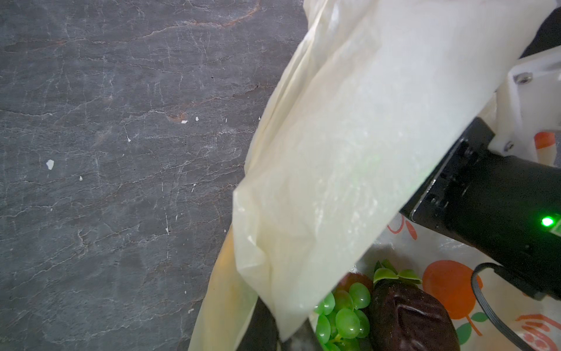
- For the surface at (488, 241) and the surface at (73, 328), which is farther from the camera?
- The surface at (73, 328)
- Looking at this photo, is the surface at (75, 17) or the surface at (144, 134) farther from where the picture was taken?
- The surface at (75, 17)
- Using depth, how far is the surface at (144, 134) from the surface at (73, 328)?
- Approximately 165 mm
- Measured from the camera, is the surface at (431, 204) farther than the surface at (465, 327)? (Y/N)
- N
